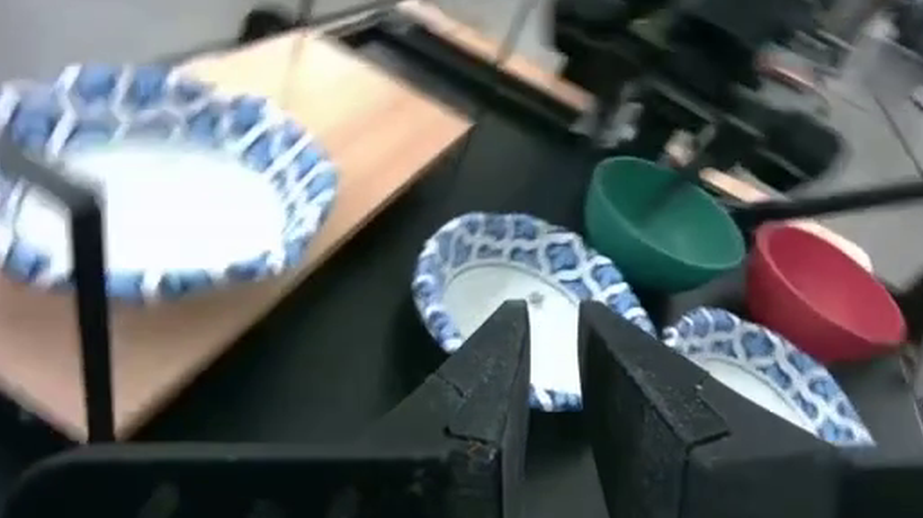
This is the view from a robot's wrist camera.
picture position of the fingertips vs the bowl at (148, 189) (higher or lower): Lower
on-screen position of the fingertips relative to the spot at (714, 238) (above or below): Below
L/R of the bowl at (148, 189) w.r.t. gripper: Left
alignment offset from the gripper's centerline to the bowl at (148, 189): Left: 222 millimeters, then down: 43 millimeters
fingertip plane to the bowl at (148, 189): 235 millimeters
